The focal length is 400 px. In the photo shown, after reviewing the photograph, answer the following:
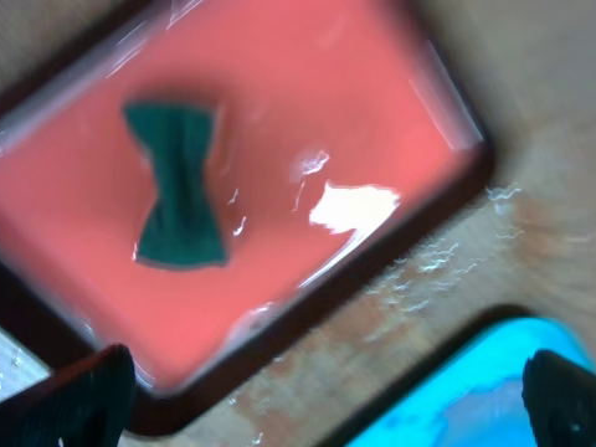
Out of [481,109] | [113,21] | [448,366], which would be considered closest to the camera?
[113,21]

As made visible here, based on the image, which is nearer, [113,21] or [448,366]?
[113,21]

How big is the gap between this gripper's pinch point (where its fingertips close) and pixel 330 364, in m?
0.194

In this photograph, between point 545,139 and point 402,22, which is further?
point 545,139

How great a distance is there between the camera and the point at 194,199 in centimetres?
22.1

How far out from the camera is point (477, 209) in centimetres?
26.3

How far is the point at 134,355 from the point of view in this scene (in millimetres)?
255

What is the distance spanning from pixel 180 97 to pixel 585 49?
254 mm

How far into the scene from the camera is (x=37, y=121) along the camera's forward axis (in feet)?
0.720

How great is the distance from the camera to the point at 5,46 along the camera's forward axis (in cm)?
21.9

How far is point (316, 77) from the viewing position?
0.746ft

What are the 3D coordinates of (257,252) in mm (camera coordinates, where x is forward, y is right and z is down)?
(248, -24, 18)

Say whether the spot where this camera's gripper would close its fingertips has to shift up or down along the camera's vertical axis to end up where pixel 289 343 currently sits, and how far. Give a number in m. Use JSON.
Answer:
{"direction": "down", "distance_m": 0.045}

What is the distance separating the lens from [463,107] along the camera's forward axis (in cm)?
24.1

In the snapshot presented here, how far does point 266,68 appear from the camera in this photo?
0.736 feet

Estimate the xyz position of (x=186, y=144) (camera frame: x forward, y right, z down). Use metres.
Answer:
(0.220, -0.059, -0.042)

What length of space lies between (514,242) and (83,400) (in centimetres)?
27.2

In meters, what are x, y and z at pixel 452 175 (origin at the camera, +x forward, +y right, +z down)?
(0.246, 0.097, -0.030)

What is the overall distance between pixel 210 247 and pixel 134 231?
0.049 meters

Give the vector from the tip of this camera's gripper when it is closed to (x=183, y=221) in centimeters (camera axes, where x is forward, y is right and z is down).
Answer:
(12.5, -6.7, -3.5)

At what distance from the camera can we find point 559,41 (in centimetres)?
24.2

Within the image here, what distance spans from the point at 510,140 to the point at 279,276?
0.570 feet

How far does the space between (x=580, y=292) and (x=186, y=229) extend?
0.932 feet

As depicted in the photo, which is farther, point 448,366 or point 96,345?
point 448,366

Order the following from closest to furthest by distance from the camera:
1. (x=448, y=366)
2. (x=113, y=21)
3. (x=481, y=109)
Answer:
1. (x=113, y=21)
2. (x=481, y=109)
3. (x=448, y=366)

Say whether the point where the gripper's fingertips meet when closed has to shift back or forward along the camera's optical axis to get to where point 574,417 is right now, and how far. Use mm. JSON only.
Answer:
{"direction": "back", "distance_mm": 22}

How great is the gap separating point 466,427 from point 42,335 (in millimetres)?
292
